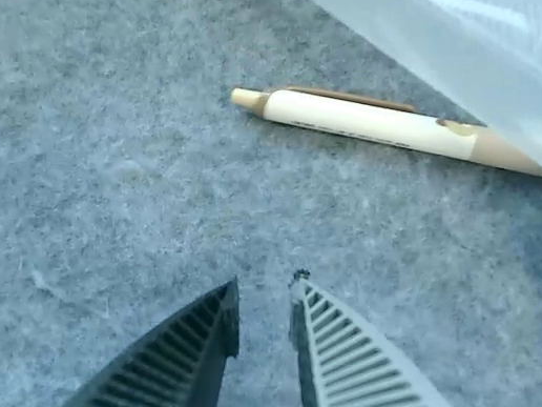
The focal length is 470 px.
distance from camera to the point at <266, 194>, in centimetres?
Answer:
16.0
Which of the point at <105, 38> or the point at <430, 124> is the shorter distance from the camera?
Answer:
point at <430, 124>
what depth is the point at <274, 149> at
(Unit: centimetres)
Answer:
16.3
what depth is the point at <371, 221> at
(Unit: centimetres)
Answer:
15.2
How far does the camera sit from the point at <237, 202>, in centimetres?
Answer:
16.0
